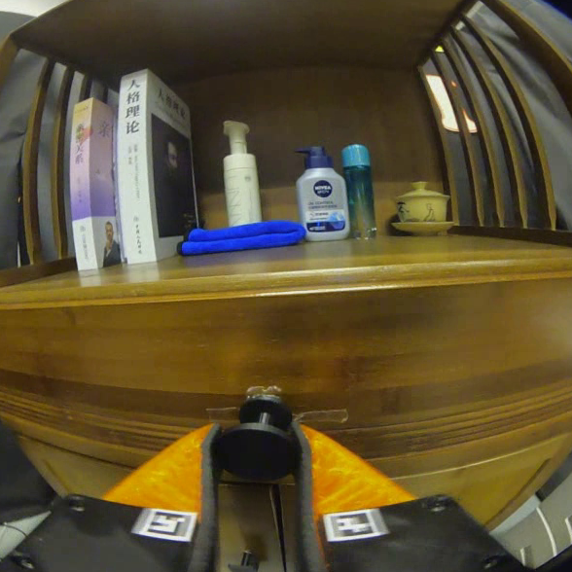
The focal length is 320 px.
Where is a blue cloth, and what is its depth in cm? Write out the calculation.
Pixel: (288, 237)
Edge pixels: (179, 244), (306, 230)
Size in pixels = sqrt((306 - 179)^2 + (244 - 230)^2) = 128 px
True size: about 13.6 cm
Depth = focal length * true size / size in pixels = 320 * 13.6 / 128 = 34.0 cm
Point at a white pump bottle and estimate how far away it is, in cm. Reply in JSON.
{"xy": [240, 161], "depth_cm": 36.1}
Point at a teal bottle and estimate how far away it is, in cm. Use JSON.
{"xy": [357, 169], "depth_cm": 35.3}
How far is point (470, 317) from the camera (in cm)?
13.7
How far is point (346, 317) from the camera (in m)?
0.145
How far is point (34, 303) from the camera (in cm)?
17.4
